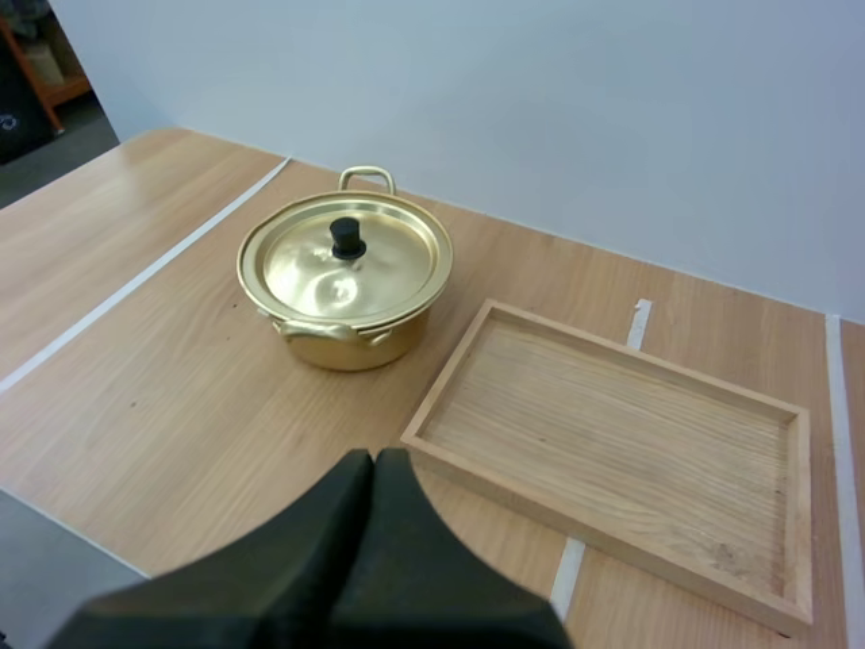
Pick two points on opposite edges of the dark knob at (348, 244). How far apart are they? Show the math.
Physical span ≈ 3.2 cm
Edges: (345, 217), (350, 259)
Span in the image = √((350 - 345)² + (259 - 217)²) = 42 px
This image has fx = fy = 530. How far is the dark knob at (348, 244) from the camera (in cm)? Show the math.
Depth = focal length × physical span / span in the image = 530 × 3.2 / 42 = 40.4 cm
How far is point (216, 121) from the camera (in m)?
0.668
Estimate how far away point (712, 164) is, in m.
0.445
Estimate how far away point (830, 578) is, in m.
0.327
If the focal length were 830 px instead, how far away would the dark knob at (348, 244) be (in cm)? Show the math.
Depth = focal length × physical span / span in the image = 830 × 3.2 / 42 = 63.2 cm
